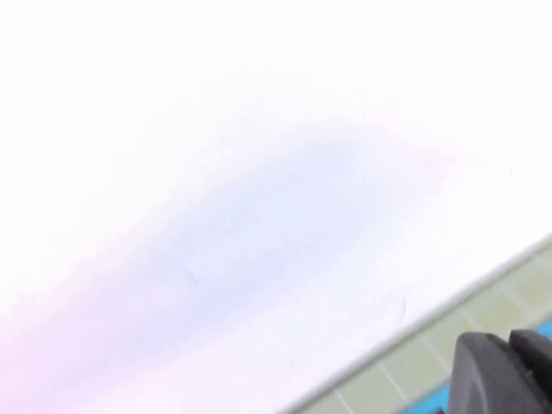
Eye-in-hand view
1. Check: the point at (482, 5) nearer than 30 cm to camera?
Nope.
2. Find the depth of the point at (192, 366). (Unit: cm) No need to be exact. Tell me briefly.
In this image, the depth of the point at (192, 366) is roughly 44 cm.
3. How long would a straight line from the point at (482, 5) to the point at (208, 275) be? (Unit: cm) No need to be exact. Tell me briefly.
As the crow flies, the point at (482, 5) to the point at (208, 275) is 23 cm.
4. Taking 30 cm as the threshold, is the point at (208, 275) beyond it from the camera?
Yep.
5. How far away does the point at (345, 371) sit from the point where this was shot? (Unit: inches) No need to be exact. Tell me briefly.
In this image, the depth of the point at (345, 371) is roughly 23 in.
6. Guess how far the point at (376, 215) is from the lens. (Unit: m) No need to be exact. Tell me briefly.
From where the picture was taken, the point at (376, 215) is about 0.45 m away.
